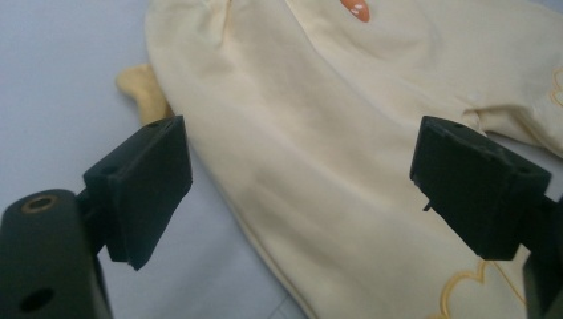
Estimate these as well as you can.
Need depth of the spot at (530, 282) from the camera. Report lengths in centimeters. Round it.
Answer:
It's about 6 cm away.
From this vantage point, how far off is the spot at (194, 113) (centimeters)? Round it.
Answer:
It's roughly 17 cm from the lens.
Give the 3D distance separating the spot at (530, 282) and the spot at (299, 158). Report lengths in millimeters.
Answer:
Just about 112 mm.
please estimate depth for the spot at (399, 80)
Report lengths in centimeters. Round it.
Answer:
That's 19 cm.
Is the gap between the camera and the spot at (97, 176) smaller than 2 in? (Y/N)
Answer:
N.
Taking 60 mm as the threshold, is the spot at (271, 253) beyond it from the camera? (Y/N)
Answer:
Y.
